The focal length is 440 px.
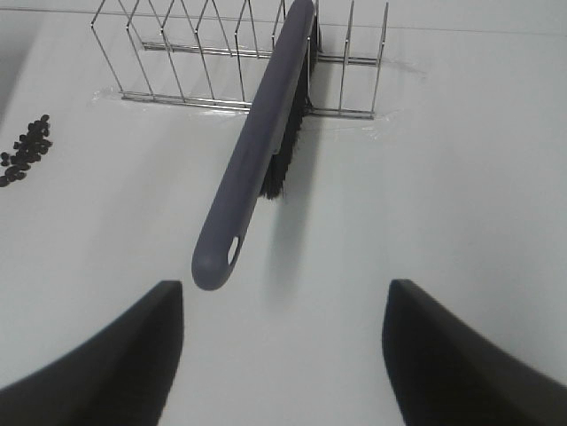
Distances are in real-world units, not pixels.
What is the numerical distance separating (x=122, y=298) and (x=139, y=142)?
178 millimetres

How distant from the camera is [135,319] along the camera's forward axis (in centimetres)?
9.3

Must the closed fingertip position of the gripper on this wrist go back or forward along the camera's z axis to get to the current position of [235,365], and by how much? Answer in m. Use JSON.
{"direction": "forward", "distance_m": 0.272}

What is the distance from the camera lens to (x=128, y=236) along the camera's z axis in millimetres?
452

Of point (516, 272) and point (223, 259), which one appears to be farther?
point (516, 272)

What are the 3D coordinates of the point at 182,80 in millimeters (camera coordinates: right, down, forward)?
(-124, -143, 543)

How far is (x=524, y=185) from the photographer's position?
1.510 feet

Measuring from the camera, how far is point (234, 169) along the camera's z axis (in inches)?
13.22

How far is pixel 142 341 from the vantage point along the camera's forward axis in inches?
3.45

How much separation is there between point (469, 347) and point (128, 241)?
41.4cm

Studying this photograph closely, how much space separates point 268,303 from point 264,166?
14.0 cm

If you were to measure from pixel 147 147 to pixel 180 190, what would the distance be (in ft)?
0.23

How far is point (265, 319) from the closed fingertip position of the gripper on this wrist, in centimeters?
30.0

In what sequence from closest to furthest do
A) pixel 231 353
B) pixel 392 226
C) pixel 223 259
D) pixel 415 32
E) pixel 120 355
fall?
pixel 120 355
pixel 223 259
pixel 231 353
pixel 392 226
pixel 415 32

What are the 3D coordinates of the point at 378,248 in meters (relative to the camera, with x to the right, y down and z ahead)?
(0.093, 0.050, 0.436)

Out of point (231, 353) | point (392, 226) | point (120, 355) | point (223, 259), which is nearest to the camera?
point (120, 355)

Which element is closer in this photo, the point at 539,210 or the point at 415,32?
the point at 539,210

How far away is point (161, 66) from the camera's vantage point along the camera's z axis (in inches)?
21.79

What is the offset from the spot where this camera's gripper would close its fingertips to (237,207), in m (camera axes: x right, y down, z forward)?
(-0.033, -0.024, 0.199)

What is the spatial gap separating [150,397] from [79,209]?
0.42 metres

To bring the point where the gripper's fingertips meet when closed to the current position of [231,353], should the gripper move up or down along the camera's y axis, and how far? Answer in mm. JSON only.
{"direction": "down", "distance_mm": 108}

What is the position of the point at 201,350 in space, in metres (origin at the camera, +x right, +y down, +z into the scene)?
(-0.074, 0.137, 0.399)

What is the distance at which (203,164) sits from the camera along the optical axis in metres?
0.49

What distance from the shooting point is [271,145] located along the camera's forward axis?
36.6cm

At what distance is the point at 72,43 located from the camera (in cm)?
57.4

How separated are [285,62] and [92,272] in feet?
0.91

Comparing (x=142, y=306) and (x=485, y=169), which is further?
(x=485, y=169)
